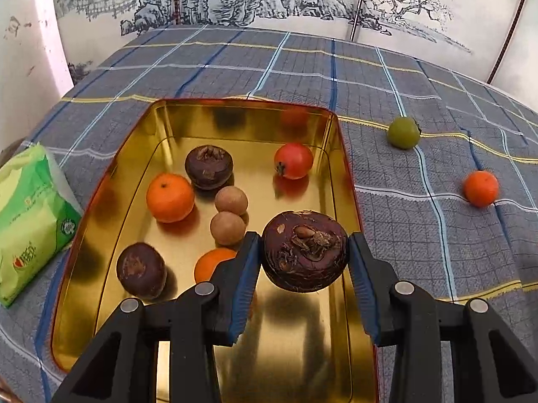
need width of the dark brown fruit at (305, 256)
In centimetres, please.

3.5 centimetres

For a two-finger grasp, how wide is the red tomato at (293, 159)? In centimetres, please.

3.3 centimetres

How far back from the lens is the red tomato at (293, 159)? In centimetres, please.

21.5 centimetres

